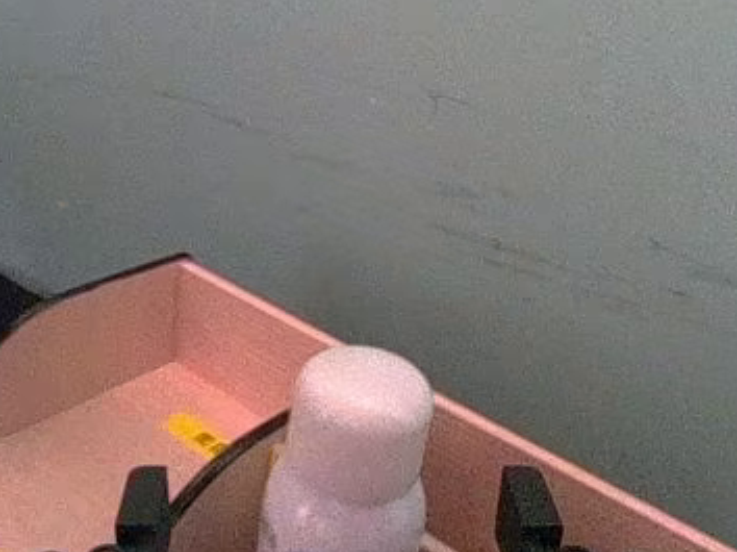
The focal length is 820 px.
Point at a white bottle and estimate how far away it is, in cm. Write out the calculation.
Position in the image: (344, 513)
Edge pixels: (263, 499), (424, 518)
Size in pixels = √((424 - 263)² + (518 - 499)²) = 162 px
Real size ≈ 4.3 cm
Distance from the camera = focal length × real size / size in pixels = 820 × 4.3 / 162 = 21.8 cm
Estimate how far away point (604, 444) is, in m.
0.36
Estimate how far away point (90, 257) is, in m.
0.56
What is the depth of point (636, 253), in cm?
33.0
